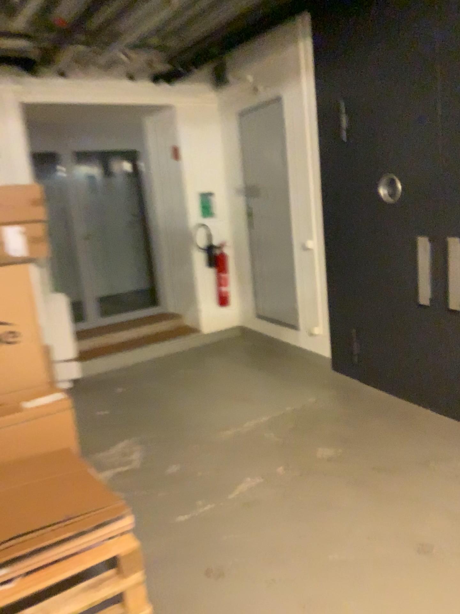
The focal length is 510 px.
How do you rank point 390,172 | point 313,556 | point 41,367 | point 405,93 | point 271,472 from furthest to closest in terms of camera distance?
point 390,172, point 405,93, point 271,472, point 41,367, point 313,556

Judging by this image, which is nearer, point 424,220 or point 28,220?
point 28,220

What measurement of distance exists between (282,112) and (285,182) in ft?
2.04

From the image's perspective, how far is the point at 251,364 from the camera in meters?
4.94

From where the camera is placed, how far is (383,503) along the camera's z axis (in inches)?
102

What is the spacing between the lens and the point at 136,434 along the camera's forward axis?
365 cm

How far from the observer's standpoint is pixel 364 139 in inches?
149

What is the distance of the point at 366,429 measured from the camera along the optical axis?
3.43 meters

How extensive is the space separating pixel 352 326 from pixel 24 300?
107 inches

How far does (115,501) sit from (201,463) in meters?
1.55

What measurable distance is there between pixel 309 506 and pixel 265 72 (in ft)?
12.4

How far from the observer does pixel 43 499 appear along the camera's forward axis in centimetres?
165

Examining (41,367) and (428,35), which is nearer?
(41,367)

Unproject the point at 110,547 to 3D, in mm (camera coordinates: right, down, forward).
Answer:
(-379, 787, 1638)

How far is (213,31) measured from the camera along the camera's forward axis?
402 cm

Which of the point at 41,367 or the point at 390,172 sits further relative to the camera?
the point at 390,172

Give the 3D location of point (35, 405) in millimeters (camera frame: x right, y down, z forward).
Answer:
(-940, 511, 2496)

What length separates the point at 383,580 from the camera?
2092 millimetres

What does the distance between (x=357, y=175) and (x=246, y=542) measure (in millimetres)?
2750

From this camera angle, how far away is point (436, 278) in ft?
11.0

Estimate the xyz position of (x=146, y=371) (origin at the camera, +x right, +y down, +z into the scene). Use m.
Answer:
(-0.80, 0.69, 4.98)

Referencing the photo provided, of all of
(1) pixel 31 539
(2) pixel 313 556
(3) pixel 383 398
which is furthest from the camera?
(3) pixel 383 398

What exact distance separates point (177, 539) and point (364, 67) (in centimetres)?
330
